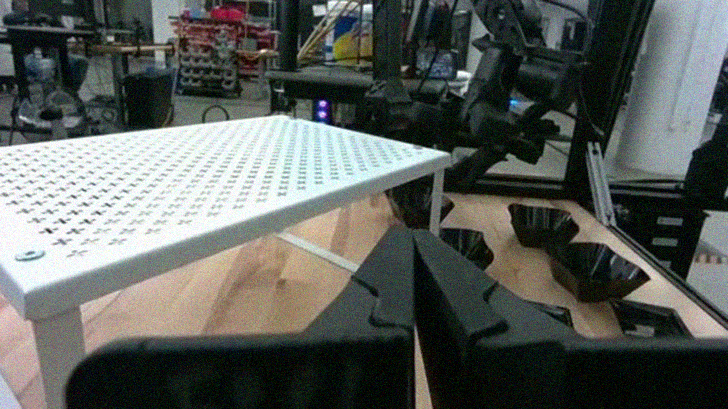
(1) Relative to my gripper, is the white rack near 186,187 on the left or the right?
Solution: left
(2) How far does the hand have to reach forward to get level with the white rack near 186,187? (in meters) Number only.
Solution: 0.149
